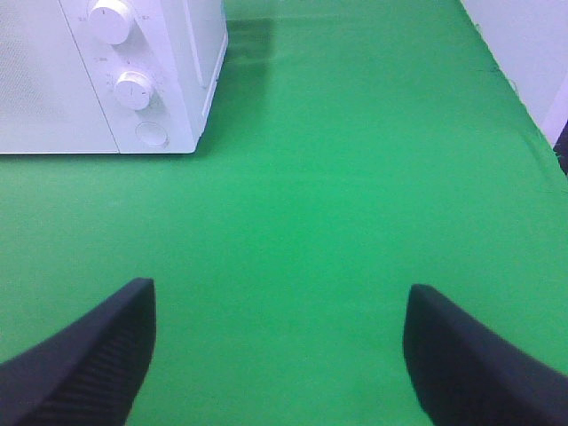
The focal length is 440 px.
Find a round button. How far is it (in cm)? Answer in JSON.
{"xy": [111, 19], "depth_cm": 40.5}
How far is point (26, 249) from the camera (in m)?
0.461
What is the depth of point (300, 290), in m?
0.410
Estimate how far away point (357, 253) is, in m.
0.436
